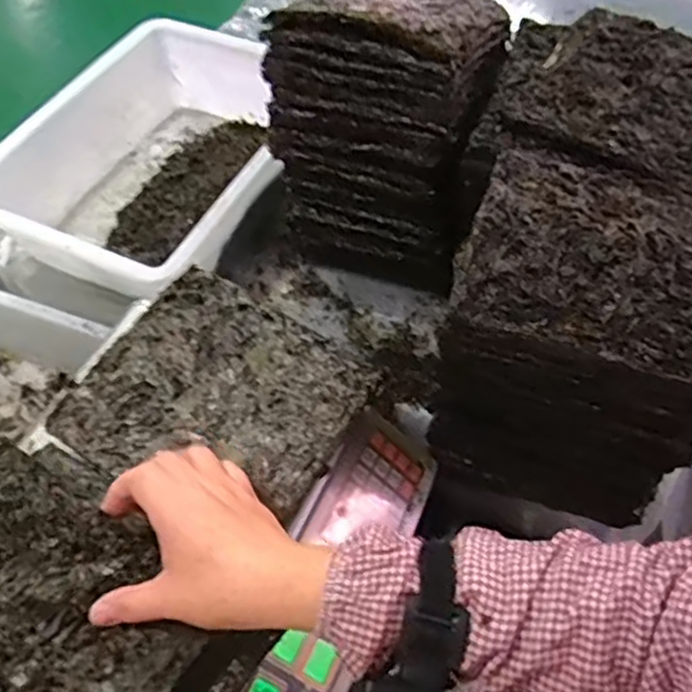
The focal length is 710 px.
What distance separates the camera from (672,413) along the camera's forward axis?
0.469 metres

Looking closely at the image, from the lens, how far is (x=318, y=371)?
566 millimetres

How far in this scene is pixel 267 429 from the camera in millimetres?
539

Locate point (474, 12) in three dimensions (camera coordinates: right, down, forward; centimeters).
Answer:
(12.0, -31.0, 65.6)

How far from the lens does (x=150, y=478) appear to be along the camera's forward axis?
0.447 meters

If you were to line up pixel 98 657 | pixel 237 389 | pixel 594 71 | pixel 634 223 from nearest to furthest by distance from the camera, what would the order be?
pixel 98 657
pixel 634 223
pixel 237 389
pixel 594 71

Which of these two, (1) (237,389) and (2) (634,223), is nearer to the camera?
(2) (634,223)

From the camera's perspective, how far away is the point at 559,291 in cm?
46.9

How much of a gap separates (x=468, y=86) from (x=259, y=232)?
31.1 centimetres

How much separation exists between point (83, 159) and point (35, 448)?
1.482 ft

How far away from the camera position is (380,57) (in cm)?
60.0

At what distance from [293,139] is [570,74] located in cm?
26.7

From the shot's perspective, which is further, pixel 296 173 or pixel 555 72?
pixel 296 173

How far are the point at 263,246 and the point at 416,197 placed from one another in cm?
22.6

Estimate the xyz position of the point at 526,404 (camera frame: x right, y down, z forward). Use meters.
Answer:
(0.136, 0.044, 0.527)

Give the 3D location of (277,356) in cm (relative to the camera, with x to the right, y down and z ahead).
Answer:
(-5.4, 0.8, 57.5)

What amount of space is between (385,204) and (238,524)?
15.58 inches

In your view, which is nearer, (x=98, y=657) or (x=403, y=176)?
(x=98, y=657)

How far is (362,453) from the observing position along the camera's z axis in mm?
612

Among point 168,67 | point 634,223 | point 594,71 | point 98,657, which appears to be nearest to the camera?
point 98,657

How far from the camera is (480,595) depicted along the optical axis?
0.381 metres

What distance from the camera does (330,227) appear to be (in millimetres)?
765

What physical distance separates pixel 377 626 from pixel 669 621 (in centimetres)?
14.9
